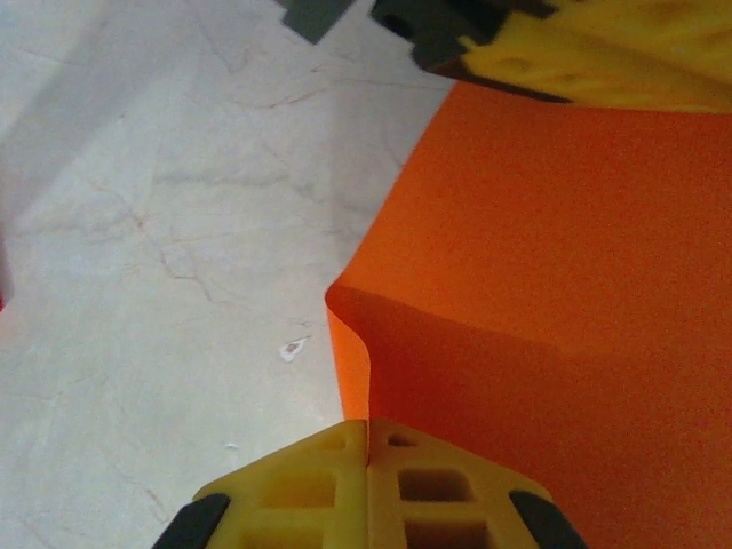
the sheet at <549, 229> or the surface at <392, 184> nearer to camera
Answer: sheet at <549, 229>
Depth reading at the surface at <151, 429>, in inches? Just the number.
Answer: 5.9
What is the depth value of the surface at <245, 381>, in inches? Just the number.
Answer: 5.3
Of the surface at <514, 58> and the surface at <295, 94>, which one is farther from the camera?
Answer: surface at <295, 94>
